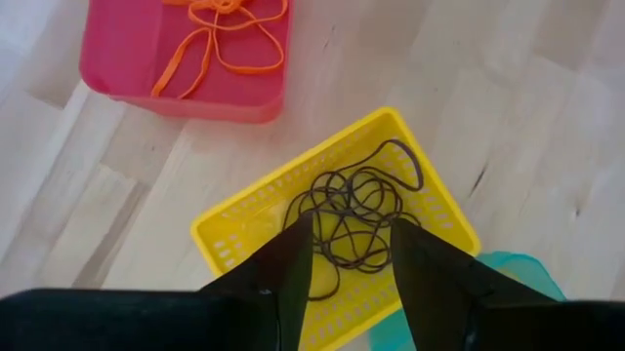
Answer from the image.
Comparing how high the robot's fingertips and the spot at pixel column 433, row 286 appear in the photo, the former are higher.
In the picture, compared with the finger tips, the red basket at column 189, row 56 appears higher.
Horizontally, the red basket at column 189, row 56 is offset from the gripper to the left.
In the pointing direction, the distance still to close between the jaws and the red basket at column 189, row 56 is 0.181 m.
